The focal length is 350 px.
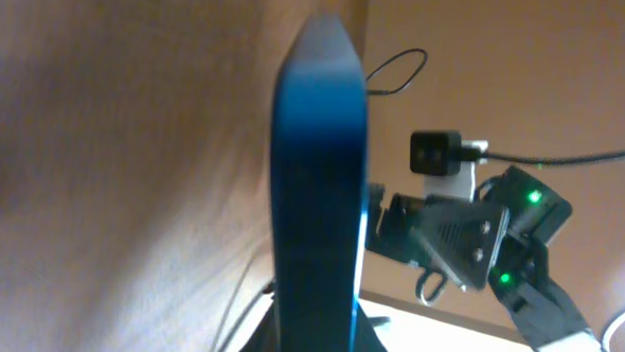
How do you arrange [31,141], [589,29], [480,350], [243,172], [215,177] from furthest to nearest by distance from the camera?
1. [480,350]
2. [589,29]
3. [243,172]
4. [215,177]
5. [31,141]

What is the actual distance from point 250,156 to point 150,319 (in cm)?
14.3

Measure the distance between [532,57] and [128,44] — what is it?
2.711 ft

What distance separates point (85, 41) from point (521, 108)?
2.751 feet

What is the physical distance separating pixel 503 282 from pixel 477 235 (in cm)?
13.5

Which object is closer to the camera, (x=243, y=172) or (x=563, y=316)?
(x=243, y=172)

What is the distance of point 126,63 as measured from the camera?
0.156 meters

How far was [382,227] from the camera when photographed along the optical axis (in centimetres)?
34.4

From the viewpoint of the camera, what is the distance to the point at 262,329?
0.218ft

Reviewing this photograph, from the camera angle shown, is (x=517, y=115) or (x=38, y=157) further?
(x=517, y=115)

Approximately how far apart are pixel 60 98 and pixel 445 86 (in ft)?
2.569

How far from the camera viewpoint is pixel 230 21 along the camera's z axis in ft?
0.769

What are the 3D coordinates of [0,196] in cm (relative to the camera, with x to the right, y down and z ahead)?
(-10.3, 0.7, 11.5)

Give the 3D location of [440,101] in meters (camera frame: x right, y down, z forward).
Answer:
(0.296, -0.173, 0.789)

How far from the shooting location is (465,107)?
2.559 feet

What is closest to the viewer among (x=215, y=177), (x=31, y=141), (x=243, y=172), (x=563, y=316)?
(x=31, y=141)

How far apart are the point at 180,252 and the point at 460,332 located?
831mm

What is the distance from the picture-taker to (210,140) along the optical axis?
230 mm

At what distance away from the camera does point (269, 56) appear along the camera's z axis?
0.989 feet

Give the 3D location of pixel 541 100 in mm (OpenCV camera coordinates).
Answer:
(508, -168, 742)

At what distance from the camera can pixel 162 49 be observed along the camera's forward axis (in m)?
0.177

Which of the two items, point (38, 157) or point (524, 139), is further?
point (524, 139)

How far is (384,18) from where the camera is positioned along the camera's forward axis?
782 mm
